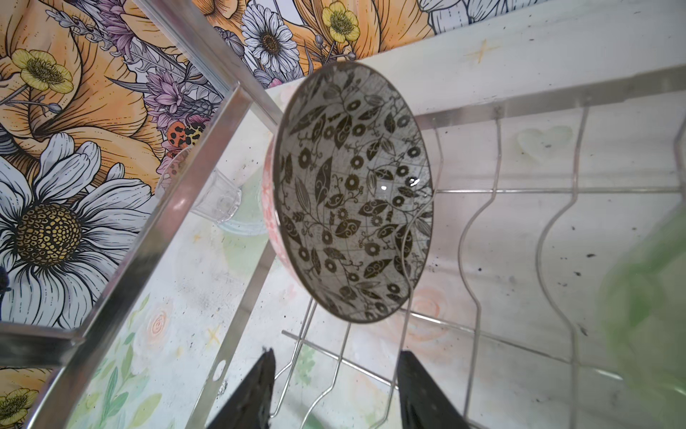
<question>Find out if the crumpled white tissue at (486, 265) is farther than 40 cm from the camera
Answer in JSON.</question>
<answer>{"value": null}</answer>
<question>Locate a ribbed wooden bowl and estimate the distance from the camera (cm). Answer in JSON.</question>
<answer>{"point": null, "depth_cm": null}</answer>
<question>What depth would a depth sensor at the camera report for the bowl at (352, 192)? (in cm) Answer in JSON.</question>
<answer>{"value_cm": 17.2}</answer>
